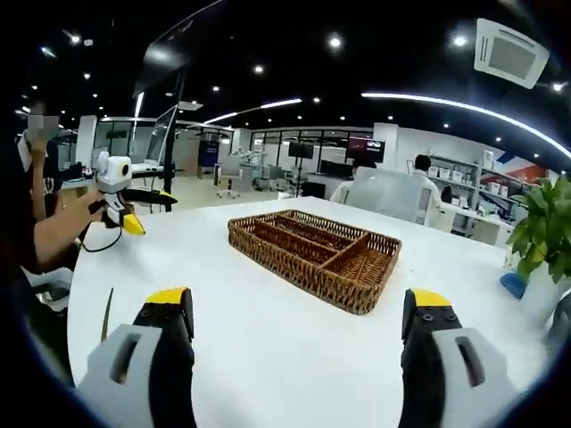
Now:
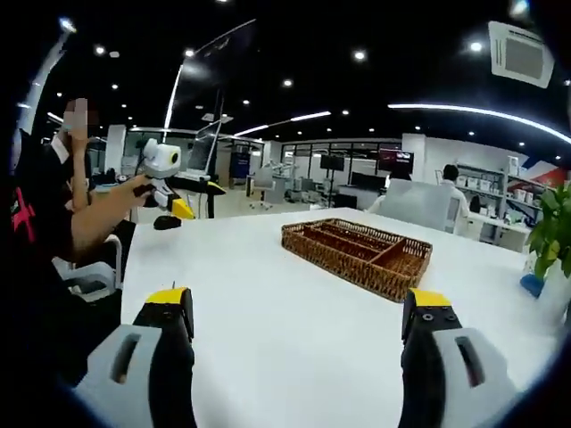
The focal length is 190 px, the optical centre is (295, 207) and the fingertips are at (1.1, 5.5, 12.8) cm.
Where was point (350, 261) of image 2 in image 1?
[298, 264]
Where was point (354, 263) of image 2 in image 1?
[303, 267]
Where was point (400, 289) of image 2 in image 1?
[358, 299]
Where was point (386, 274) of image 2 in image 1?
[341, 281]
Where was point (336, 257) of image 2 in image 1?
[284, 258]
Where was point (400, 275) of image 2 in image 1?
[358, 284]
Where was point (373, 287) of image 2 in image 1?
[326, 295]
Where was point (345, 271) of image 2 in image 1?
[294, 275]
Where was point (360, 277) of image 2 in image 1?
[311, 283]
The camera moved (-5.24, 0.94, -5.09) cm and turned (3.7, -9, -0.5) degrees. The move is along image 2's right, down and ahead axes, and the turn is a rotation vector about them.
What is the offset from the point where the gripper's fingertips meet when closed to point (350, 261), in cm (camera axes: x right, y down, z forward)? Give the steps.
Match in image 1: (298, 264)
Lens distortion: too large to triangulate
Estimated depth ≈ 33.2 cm
Right of the camera ≈ 10.1 cm
Down from the camera ≈ 10.1 cm
From the fingertips = (right, down, depth) - fingertips = (10.1, 10.1, 33.2) - (1.1, 5.5, 12.8) = (9.0, 4.6, 20.4) cm
Is that point where the fingertips would close? no
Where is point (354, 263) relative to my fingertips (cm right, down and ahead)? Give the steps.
Match in image 1: (303, 267)
Lens distortion: too large to triangulate
Estimated depth ≈ 32.5 cm
Right of the camera ≈ 10.8 cm
Down from the camera ≈ 10.3 cm
From the fingertips = (right, down, depth) - fingertips = (10.8, 10.3, 32.5) - (1.1, 5.5, 12.8) = (9.7, 4.8, 19.7) cm
Is that point where the fingertips would close? no
